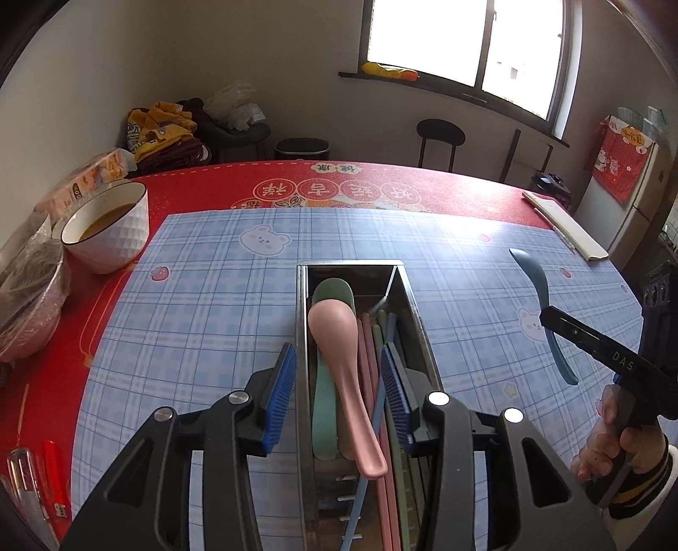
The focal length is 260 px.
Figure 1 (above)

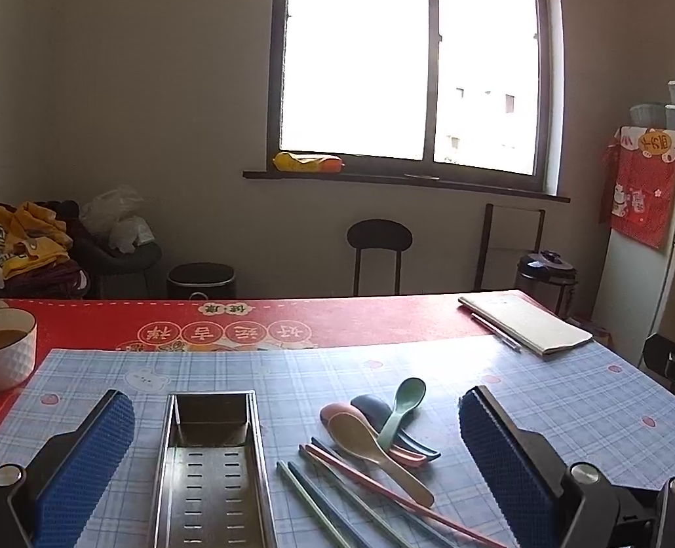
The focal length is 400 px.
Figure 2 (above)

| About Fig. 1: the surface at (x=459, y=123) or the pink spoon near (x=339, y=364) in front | The pink spoon near (x=339, y=364). |
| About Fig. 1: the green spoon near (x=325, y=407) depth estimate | 16.0 centimeters. |
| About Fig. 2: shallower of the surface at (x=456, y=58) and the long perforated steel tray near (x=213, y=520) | The long perforated steel tray near (x=213, y=520). |
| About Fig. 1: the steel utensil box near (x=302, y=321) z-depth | 18.4 centimeters. |
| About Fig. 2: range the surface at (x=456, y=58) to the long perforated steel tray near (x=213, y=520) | 188.1 centimeters. |
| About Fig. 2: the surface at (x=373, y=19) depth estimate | 144.6 centimeters. |
